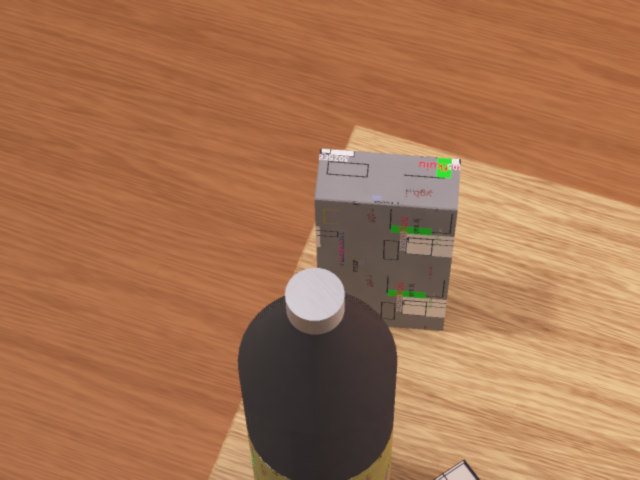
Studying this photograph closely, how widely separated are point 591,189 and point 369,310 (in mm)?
1417

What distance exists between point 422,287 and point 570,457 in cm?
15.7

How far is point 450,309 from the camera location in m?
1.119

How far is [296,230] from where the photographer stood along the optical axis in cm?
218.2

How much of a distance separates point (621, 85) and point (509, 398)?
129.8 cm

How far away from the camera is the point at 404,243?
100.2 cm

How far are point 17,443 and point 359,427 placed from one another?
4.211ft

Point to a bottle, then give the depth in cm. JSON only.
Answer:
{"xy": [318, 384], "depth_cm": 80.3}

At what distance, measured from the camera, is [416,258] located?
1018mm

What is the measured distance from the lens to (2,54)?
2.342 m

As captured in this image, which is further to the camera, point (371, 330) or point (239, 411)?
point (239, 411)

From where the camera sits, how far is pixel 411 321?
110.1cm

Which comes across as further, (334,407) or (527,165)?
(527,165)

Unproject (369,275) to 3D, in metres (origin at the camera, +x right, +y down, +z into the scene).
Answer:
(0.034, 0.024, 1.046)

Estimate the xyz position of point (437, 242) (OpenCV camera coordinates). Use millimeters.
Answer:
(76, 2, 997)

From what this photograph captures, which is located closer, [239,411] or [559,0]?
[239,411]

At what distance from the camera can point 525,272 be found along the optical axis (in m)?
1.133

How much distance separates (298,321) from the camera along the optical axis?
773 millimetres
